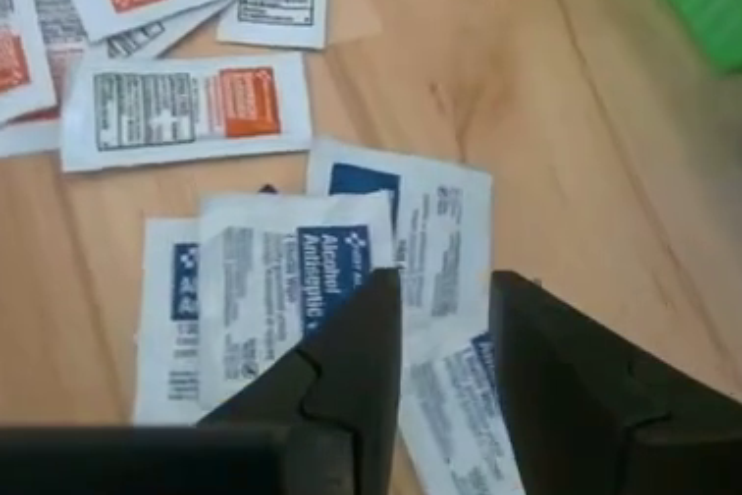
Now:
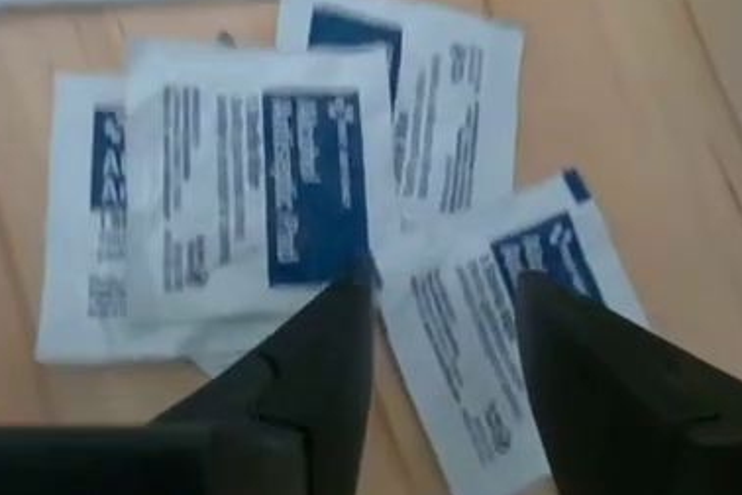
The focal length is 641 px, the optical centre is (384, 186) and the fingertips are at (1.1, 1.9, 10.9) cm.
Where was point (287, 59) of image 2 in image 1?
[315, 202]
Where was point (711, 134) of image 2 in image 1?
[642, 246]
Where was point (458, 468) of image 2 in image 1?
out of view
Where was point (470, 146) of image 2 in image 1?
[453, 264]
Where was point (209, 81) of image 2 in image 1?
[258, 221]
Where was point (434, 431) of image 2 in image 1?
[430, 488]
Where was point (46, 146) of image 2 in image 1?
[138, 272]
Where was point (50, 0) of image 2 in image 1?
[140, 164]
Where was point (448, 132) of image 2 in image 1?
[436, 254]
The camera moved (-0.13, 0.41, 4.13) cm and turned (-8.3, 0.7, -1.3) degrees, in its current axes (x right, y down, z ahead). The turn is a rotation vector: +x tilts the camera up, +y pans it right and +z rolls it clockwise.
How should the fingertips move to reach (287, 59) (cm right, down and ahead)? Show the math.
Same point in image 1: (315, 202)
Lens distortion: small
Without the rotation = (315, 202) rotated by (8.3, -0.7, 1.3) degrees = (307, 107)
Shift in y = 107 - 59 = 48 px
Pixels from centre = 107 - 186 = -79 px
Depth = (focal length * move down - pixels from centre * move ahead) / shift = (641 * 0.41 - (-79) * 4.13) / 48 = (262.81 - (-326.27)) / 48 = 589.08 / 48 = 12.3 cm
Right of the camera = (x - centre x) * depth / focal length = (287 - 384) * 12.3 / 641 = -1.9 cm
Down from the camera = (y - centre y) * depth / focal length = (59 - 186) * 12.3 / 641 = -2.4 cm
Offset = (right, down, depth) - fingertips = (-1.9, -2.4, 12.3) - (1.1, 1.9, 10.9) = (-3.0, -4.3, 1.4) cm
Would closing now pinch that exact spot? no
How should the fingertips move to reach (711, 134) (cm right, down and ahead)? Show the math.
Same point in image 1: (642, 246)
Lens distortion: small
Without the rotation = (642, 246) rotated by (8.3, -0.7, 1.3) degrees = (632, 159)
Shift in x = 632 - 711 = -79 px
Pixels from centre = 632 - 384 = 248 px
Depth = (focal length * move right - pixels from centre * move ahead) / shift = (641 * (-0.13) - 248 * 4.13) / (-79) = (-83.33 - 1024.24) / (-79) = -1107.57 / (-79) = 14.0 cm
Right of the camera = (x - centre x) * depth / focal length = (711 - 384) * 14.0 / 641 = 7.1 cm
Down from the camera = (y - centre y) * depth / focal length = (134 - 186) * 14.0 / 641 = -1.1 cm
Offset = (right, down, depth) - fingertips = (7.1, -1.1, 14.0) - (1.1, 1.9, 10.9) = (6.0, -3.0, 3.1) cm
Would closing now pinch that exact spot? no
